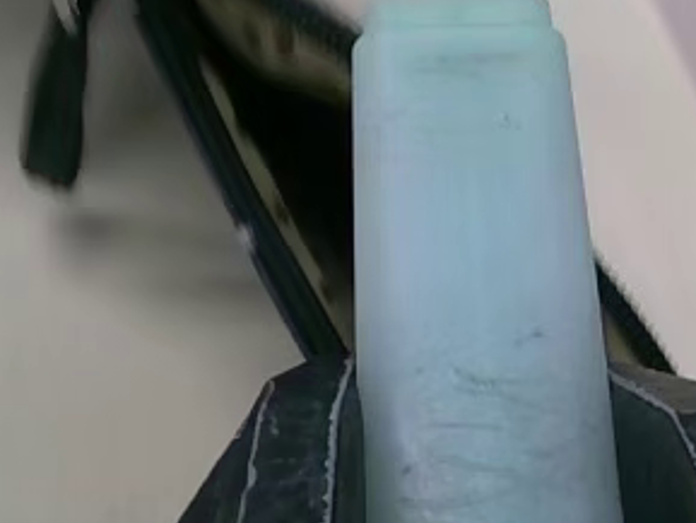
camera to the highlighter at (475, 406) distance pls
Answer: About 8.6cm.
From the viewpoint of this shot, is the point at (466, 297) under 20cm away?
Answer: Yes.
For the log: distance between the point at (466, 297) and the point at (345, 394)?
Answer: About 1.6cm.
The point at (461, 39) is how far from the camera?
Answer: About 10.8cm.
